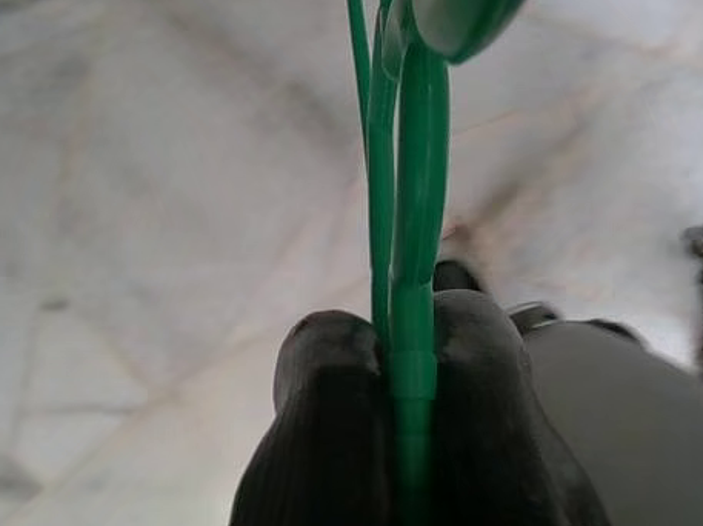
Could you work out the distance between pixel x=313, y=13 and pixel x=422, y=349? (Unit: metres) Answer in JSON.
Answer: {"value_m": 0.597}
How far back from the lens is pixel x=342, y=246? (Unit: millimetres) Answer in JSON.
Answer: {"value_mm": 638}
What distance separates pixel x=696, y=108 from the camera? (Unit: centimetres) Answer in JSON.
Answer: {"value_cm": 59.9}
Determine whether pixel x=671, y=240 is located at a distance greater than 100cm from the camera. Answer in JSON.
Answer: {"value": false}
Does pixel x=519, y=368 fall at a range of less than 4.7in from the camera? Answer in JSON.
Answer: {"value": true}
